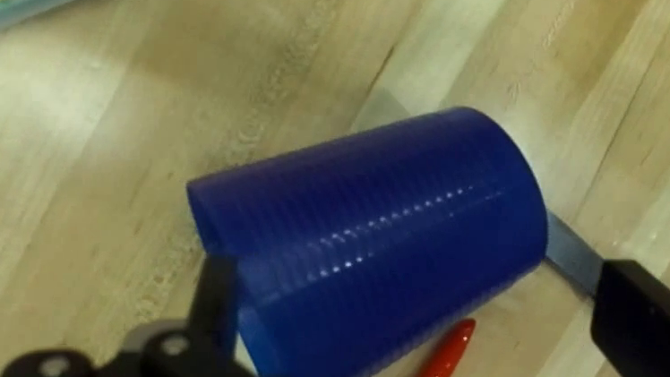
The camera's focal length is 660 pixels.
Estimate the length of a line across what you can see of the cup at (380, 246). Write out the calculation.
Real size ≈ 6.5 cm
Edge pixels: (350, 135), (410, 351)
Apparent size = sqrt((410 - 350)^2 + (351 - 135)^2) = 224 px
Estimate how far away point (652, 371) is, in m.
0.136
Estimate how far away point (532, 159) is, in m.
0.267
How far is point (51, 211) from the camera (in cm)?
23.3
